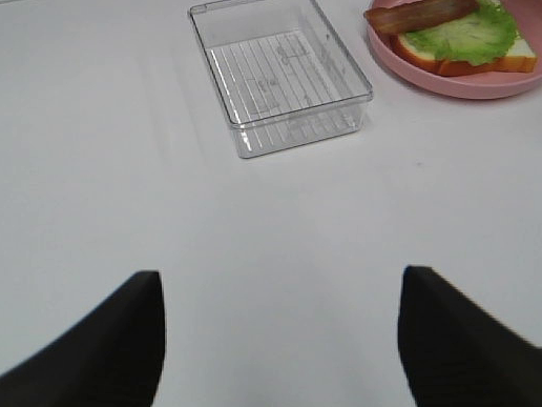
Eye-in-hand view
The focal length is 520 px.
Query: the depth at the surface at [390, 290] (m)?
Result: 0.392 metres.
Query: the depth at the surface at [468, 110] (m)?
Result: 0.504 metres.
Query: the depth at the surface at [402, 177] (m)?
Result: 0.457 metres.
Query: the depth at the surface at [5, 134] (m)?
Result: 0.499 metres.
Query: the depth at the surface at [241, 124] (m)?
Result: 0.437 metres.
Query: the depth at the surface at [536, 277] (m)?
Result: 0.396 metres.
